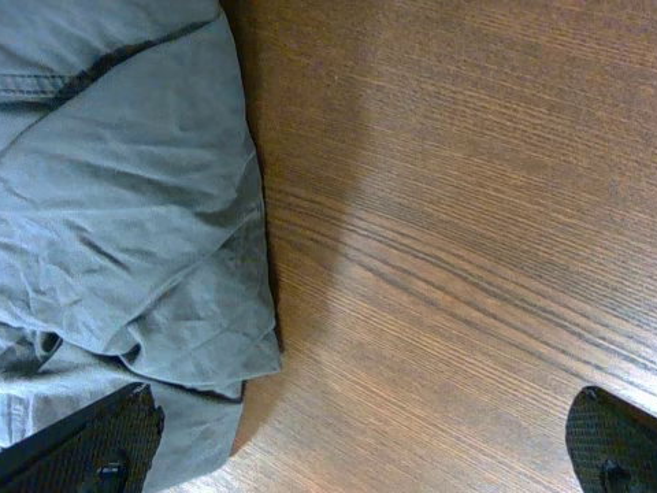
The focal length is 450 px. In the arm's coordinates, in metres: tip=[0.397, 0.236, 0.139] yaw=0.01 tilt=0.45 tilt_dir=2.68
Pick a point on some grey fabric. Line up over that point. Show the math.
Grey fabric: at (97, 248)
Going straight down, the gripper lands at: (478, 254)
Offset right in the picture ≈ -0.177 m
Offset up in the picture ≈ 0.003 m
Picture right, in the arm's axes = (cos(yaw), sin(yaw)) = (cos(0.01), sin(0.01)) = (1.000, 0.010)
Picture up, in the arm's axes = (-sin(yaw), cos(yaw)) = (-0.010, 1.000)
Move = offset right * picture right + offset up * picture up = -0.177 * (1.000, 0.010) + 0.003 * (-0.010, 1.000) = (-0.177, 0.001) m
Goal = tip + move = (0.397, 0.236) + (-0.177, 0.001) = (0.220, 0.237) m
Distance to move = sqrt((-0.177)^2 + 0.001^2) = 0.177 m
Lined up already (within 0.02 m)? 0.177 >= 0.02, so no
